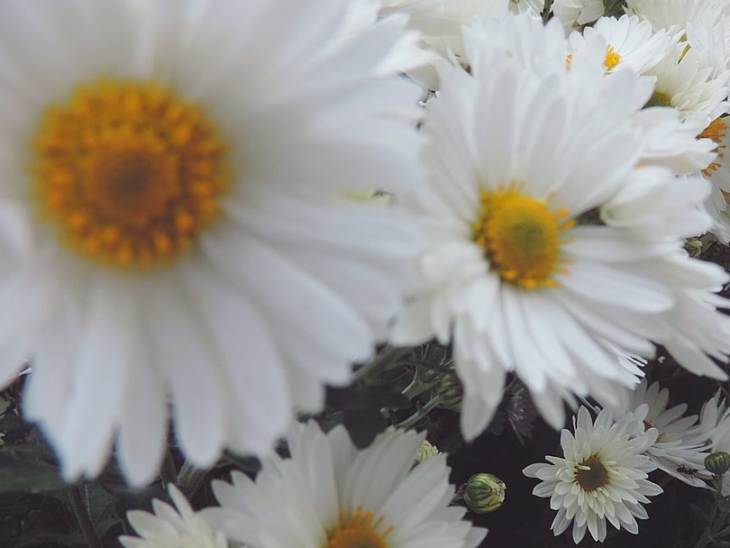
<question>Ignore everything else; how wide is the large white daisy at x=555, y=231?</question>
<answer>2.0 inches</answer>
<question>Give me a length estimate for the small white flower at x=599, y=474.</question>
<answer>1.3 inches</answer>
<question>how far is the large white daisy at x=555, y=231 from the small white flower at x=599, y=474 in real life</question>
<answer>3.5 inches</answer>
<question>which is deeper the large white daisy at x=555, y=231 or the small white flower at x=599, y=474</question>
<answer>the small white flower</answer>
